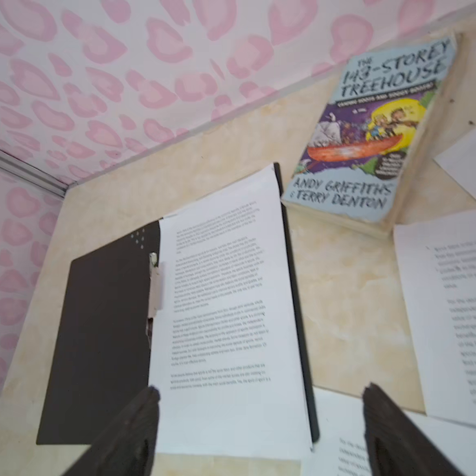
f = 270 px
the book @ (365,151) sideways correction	right by 115 millimetres
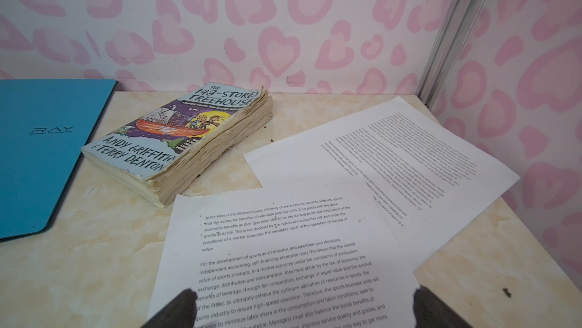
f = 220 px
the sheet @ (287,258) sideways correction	left by 13 millimetres
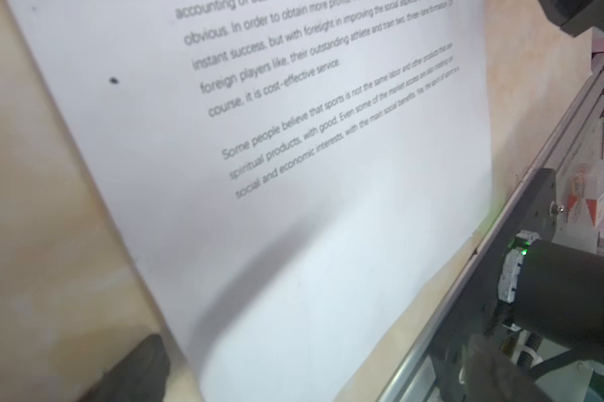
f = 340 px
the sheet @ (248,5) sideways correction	left by 17 millimetres
